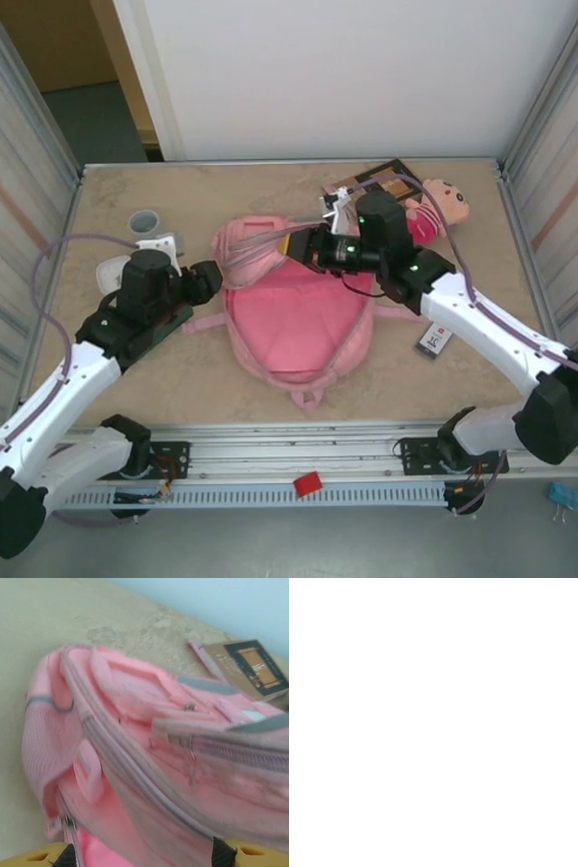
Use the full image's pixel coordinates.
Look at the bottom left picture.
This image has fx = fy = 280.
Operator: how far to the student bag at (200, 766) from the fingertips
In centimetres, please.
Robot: 8
